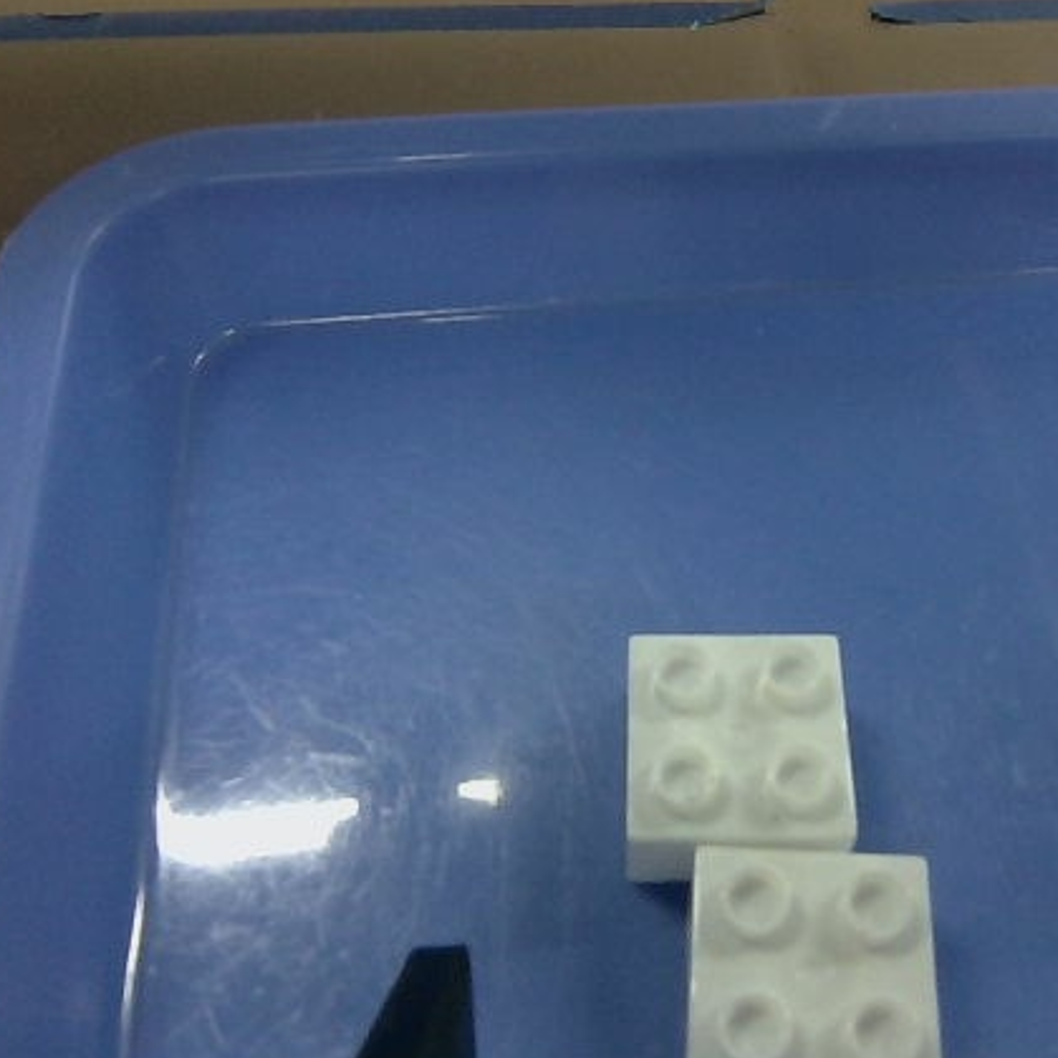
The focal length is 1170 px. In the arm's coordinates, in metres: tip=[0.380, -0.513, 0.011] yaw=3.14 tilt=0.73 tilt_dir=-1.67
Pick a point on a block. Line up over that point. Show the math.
Block: pixel (814, 1023)
Spot straight below the gripper: (786, 980)
Error right in the picture ≈ 0.002 m
Error up in the picture ≈ -0.008 m
Picture right, in the arm's axes = (cos(yaw), sin(yaw)) = (cos(3.14), sin(3.14)) = (-1.000, 0.002)
Picture up, in the arm's axes = (-sin(yaw), cos(yaw)) = (-0.002, -1.000)
Move = error right * picture right + error up * picture up = 0.002 * (-1.000, 0.002) + (-0.008) * (-0.002, -1.000) = (-0.002, 0.008) m
Target = tip + move = (0.380, -0.513) + (-0.002, 0.008) = (0.378, -0.505) m
Distance to move = sqrt((-0.002)^2 + 0.008^2) = 0.008 m
Lined up before moving (within 0.02 m)? 0.008 < 0.02, so yes
